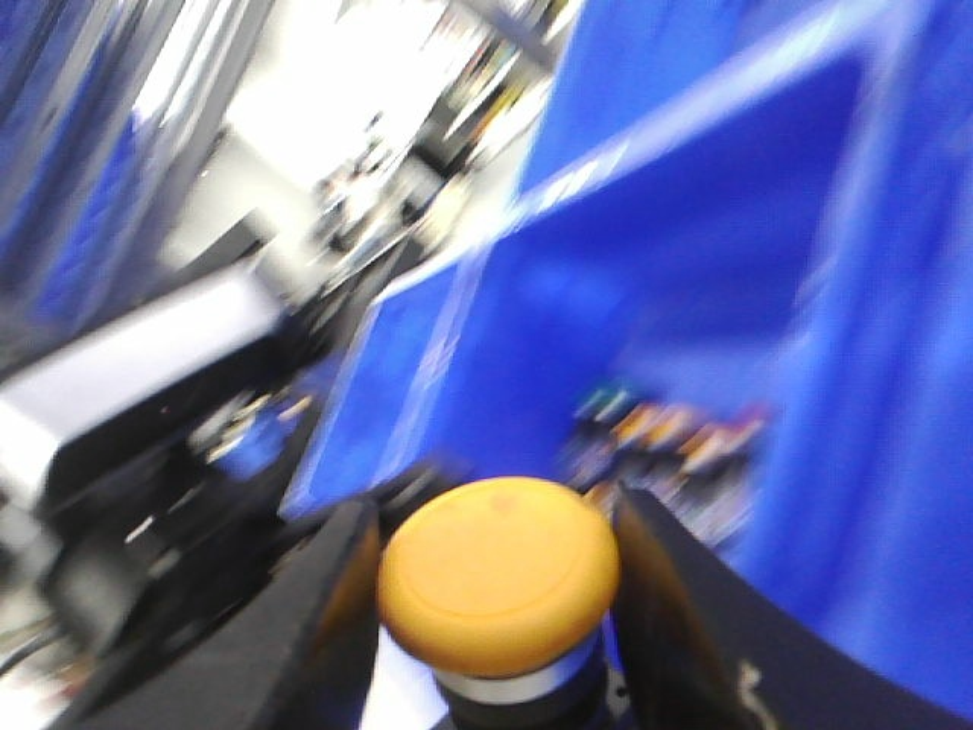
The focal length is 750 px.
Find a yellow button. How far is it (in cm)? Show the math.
Pixel: (497, 577)
Edge pixels: (379, 577), (618, 577)
Apparent size = 618 - 379 = 239 px
Real size ≈ 3.4 cm
Depth = focal length * real size / apparent size = 750 * 3.4 / 239 = 10.7 cm
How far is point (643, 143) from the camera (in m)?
0.44
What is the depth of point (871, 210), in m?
0.26
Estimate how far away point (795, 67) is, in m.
0.33
